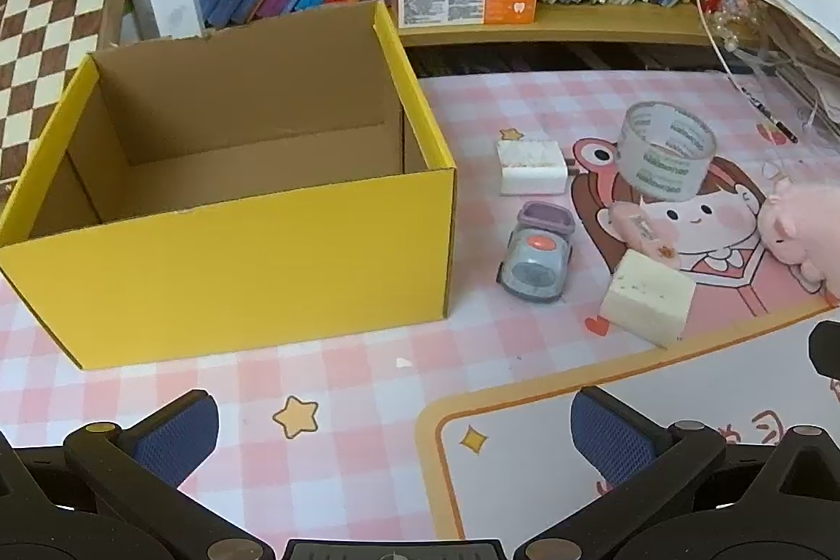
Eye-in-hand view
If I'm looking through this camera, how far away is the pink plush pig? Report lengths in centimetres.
30.1
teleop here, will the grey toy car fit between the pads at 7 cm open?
Yep.
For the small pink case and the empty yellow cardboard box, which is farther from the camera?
small pink case
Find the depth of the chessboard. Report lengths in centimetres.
38.3
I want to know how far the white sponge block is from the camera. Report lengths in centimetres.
29.8
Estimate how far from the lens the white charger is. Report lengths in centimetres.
38.2
